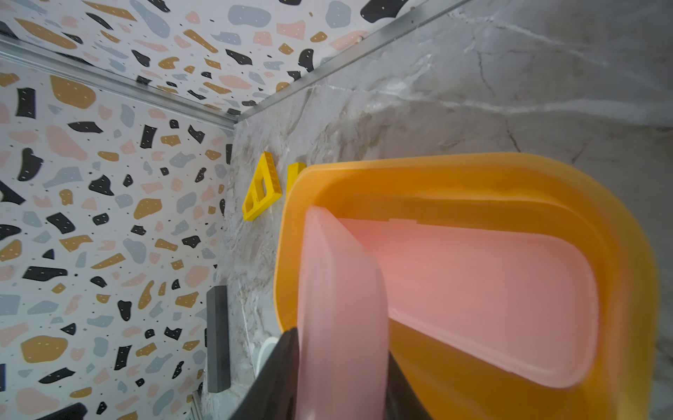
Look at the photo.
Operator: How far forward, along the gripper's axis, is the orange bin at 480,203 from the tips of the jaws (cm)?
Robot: 8.6 cm
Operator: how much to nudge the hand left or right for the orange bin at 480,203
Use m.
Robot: Right: 0.102 m
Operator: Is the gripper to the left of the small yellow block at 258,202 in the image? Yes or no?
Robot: No
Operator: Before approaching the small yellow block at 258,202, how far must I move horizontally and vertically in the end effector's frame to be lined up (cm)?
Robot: Left: 13.7 cm / down: 9.5 cm
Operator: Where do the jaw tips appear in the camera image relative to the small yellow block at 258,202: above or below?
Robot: Below
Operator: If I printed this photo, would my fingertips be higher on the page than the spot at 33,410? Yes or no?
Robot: Yes
